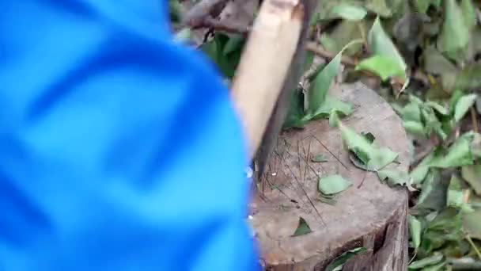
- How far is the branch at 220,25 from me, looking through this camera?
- The branch at 220,25 appears at a camera distance of 7.4ft.
